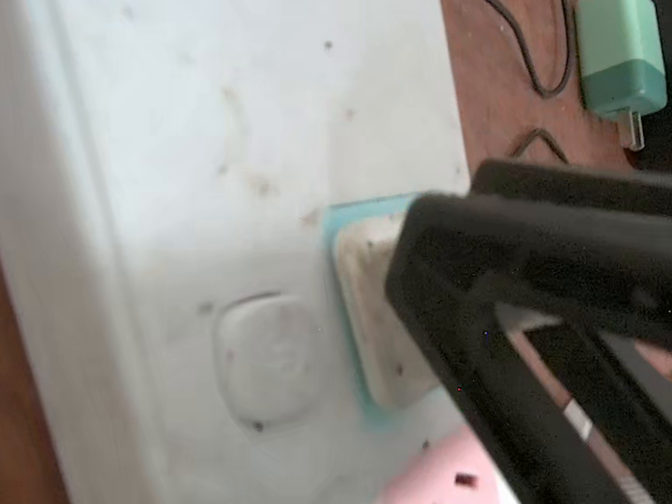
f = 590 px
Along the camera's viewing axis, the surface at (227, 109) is 3.3 inches out.
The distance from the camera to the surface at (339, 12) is 4.0 inches.
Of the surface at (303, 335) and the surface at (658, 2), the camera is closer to the surface at (303, 335).
